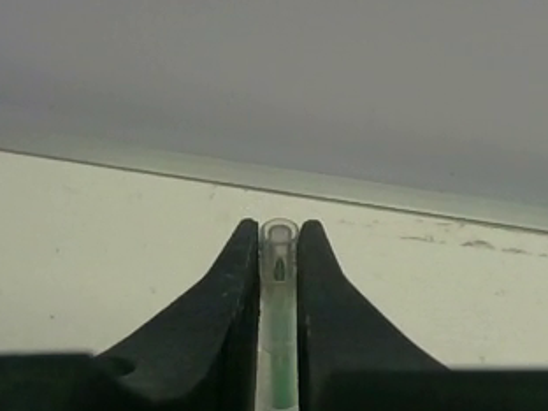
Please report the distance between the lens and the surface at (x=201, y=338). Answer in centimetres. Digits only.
9.0
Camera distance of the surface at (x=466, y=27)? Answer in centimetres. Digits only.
38.3
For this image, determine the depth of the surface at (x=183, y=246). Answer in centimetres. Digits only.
42.0
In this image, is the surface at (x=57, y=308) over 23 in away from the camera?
No.
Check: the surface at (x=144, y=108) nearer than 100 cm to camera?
Yes.
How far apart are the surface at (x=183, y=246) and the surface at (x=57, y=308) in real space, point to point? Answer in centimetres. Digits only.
7.9
